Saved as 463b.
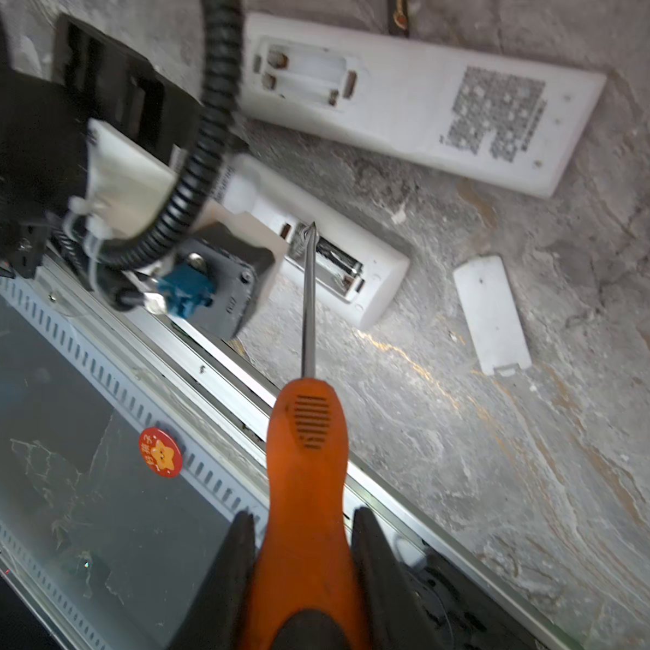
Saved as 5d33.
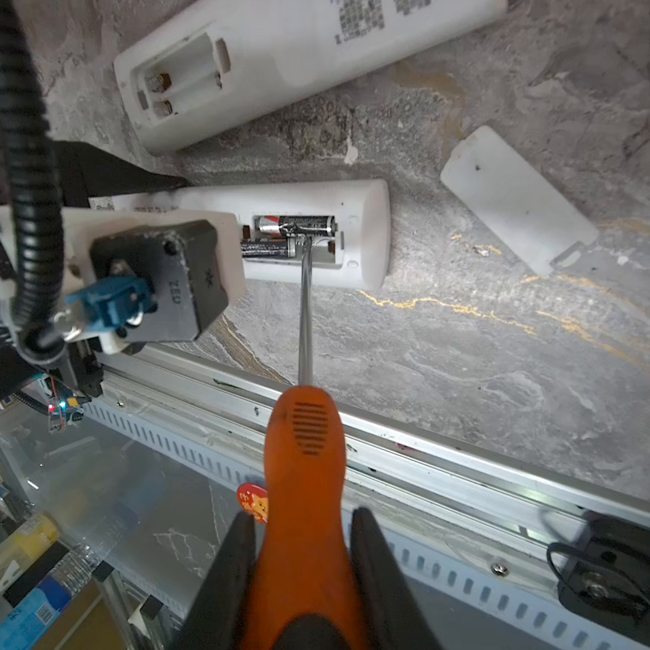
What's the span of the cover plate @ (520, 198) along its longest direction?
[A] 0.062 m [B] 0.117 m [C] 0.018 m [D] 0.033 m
[A]
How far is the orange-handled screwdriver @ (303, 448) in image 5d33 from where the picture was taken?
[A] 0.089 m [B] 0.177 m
[A]
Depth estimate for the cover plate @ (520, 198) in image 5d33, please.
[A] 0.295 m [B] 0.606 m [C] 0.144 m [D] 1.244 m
[C]
